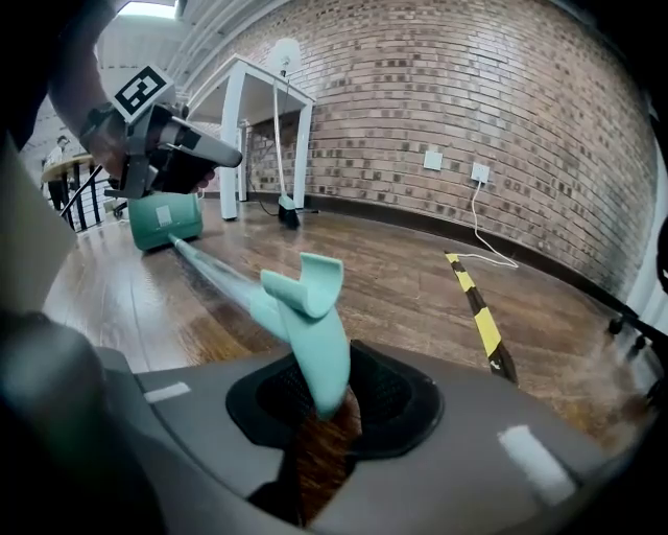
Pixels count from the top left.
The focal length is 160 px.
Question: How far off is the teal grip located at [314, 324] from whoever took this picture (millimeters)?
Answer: The teal grip located at [314, 324] appears at a camera distance of 76 mm.

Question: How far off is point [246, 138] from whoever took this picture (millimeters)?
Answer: Point [246, 138] appears at a camera distance of 1071 mm.

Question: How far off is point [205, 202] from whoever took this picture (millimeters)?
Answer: Point [205, 202] appears at a camera distance of 1279 mm.

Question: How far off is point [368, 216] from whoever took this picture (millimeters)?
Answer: Point [368, 216] appears at a camera distance of 907 mm.

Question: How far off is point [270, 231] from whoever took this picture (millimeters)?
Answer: Point [270, 231] appears at a camera distance of 507 mm.

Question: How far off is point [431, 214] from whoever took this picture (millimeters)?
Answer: Point [431, 214] appears at a camera distance of 755 mm.

